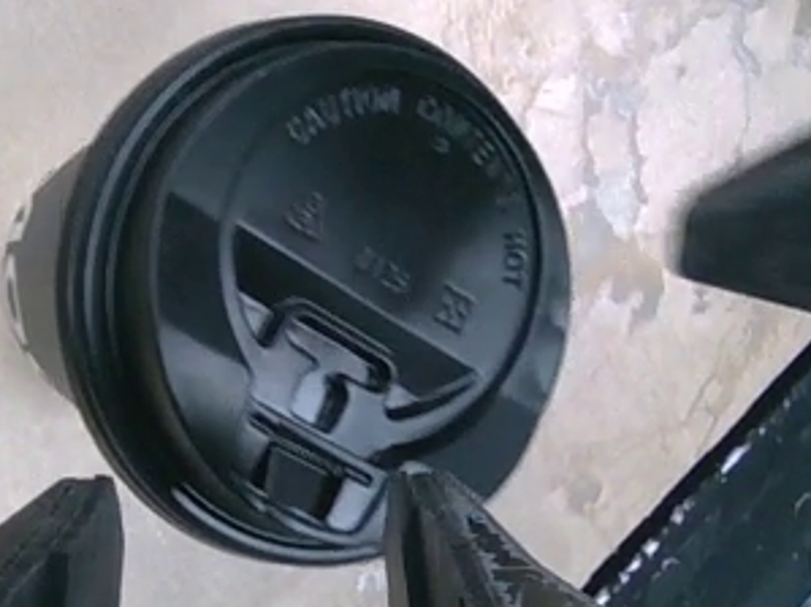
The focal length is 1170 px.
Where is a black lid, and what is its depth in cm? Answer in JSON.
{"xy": [337, 250], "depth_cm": 18.0}
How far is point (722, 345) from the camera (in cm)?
38.2
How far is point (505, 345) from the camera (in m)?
0.196
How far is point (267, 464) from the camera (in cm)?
17.1
